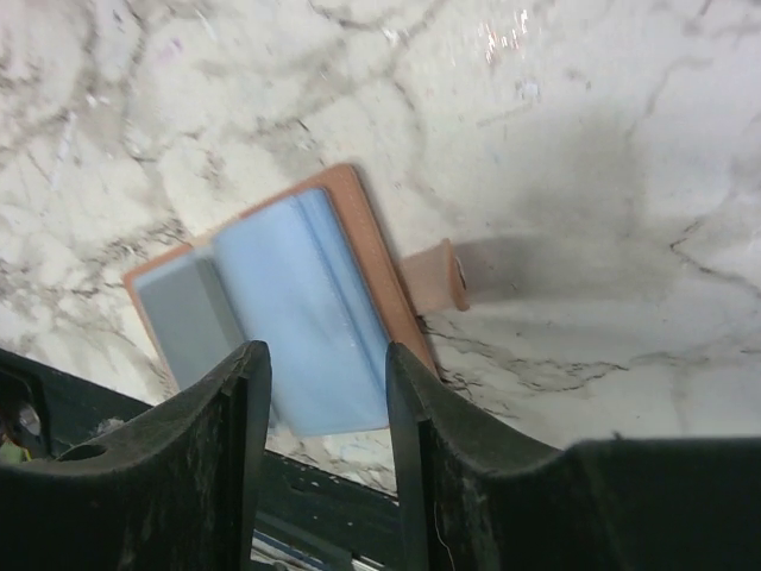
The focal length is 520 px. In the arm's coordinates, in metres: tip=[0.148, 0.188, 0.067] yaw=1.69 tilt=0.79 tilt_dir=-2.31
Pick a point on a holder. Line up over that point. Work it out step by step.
Holder: pixel (370, 245)
Going straight down, the gripper lands at: (406, 305)
Error right in the image ~ -0.014 m
Error up in the image ~ 0.021 m
Image right, in the arm's axes = (cos(yaw), sin(yaw)) = (cos(1.69), sin(1.69)) = (-0.119, 0.993)
Image up, in the arm's axes = (-sin(yaw), cos(yaw)) = (-0.993, -0.119)
Move = error right * image right + error up * image up = -0.014 * (-0.119, 0.993) + 0.021 * (-0.993, -0.119) = (-0.019, -0.016) m
Target = tip + move = (0.148, 0.188) + (-0.019, -0.016) = (0.129, 0.172) m
Length of the move = sqrt((-0.019)**2 + (-0.016)**2) = 0.025 m
Already lined up (within 0.02 m)? 0.025 >= 0.02, so no
